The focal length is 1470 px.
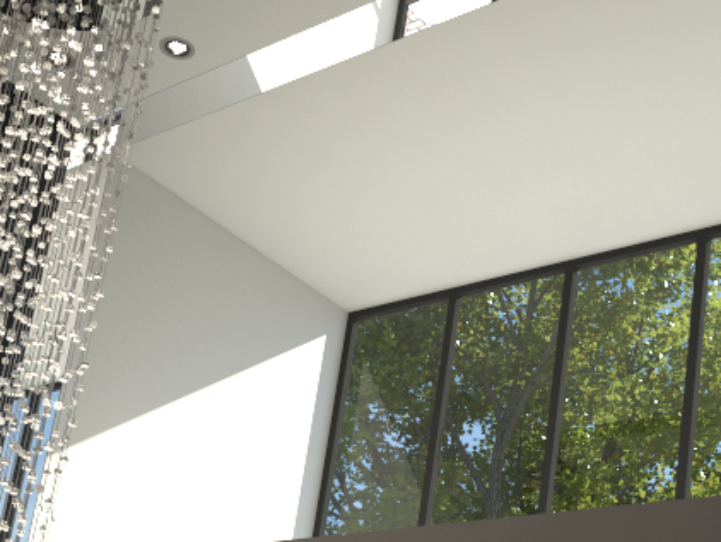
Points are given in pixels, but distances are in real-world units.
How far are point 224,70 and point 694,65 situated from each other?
2393mm

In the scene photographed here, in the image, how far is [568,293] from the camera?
9383 mm

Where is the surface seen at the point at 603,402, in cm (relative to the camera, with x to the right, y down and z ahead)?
(142, 79, 885)

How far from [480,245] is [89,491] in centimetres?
292

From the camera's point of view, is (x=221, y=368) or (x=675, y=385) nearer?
(x=675, y=385)

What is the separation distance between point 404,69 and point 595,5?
1.07m

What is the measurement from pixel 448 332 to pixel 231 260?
59.0 inches

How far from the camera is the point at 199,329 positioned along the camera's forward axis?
9.31 m

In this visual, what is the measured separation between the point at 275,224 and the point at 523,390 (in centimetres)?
188

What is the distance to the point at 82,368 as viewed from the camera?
21.9 ft

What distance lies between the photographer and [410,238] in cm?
952

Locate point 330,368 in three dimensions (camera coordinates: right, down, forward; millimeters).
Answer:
(-206, 678, 10273)

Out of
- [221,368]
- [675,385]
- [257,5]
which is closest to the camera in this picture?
[257,5]

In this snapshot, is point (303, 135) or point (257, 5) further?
point (303, 135)

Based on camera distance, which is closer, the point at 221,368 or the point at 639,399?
the point at 639,399

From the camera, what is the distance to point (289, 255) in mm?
9918

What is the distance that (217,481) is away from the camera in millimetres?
9169

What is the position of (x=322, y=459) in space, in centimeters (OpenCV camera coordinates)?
(-25, 128, 1001)

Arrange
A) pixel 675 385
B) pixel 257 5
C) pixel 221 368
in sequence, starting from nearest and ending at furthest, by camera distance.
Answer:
1. pixel 257 5
2. pixel 675 385
3. pixel 221 368

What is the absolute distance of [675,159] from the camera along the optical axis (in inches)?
331

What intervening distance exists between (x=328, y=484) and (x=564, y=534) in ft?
14.2

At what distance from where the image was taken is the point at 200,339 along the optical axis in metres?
9.31

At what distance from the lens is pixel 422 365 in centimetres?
990
